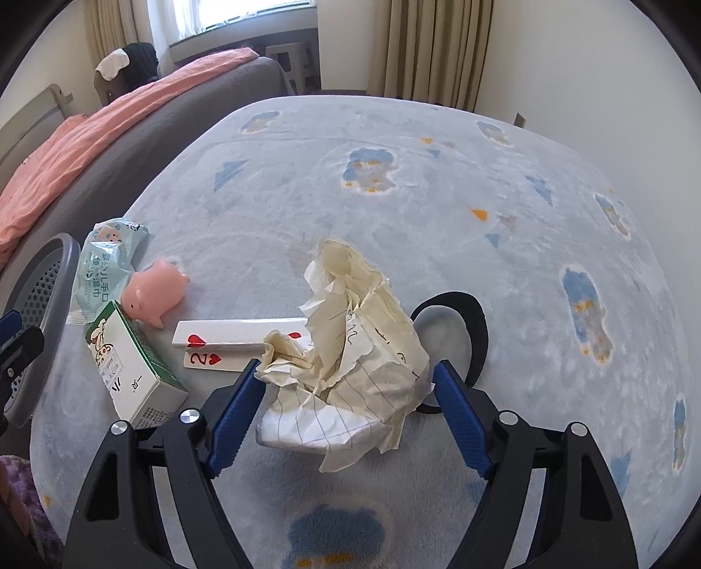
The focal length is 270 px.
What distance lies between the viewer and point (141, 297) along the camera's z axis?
4.89 inches

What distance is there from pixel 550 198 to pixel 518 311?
0.175 m

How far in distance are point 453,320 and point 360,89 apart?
77.20 inches

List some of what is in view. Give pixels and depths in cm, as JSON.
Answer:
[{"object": "pink pig toy", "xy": [151, 291], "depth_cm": 12.9}, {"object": "rug", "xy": [394, 209], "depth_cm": 20.1}, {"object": "crumpled paper", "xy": [350, 350], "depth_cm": 9.6}]

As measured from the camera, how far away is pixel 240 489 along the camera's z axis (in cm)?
10.0

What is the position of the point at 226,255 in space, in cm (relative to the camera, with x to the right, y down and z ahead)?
(-9.0, -2.7, 17.8)

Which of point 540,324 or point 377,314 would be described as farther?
point 540,324

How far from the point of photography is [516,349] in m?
0.138

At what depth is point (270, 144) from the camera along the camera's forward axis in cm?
26.8

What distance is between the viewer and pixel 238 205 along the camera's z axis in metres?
0.208

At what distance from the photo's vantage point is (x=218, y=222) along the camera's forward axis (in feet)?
0.648

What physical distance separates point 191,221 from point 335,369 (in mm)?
190

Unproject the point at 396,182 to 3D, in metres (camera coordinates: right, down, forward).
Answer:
(0.040, -0.097, 0.221)

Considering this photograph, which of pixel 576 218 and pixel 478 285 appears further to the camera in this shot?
pixel 576 218

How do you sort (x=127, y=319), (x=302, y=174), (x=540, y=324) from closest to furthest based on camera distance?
(x=127, y=319)
(x=540, y=324)
(x=302, y=174)

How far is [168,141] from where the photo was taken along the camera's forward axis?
1.423 ft

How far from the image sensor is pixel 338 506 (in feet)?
0.320

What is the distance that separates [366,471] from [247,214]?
0.650ft
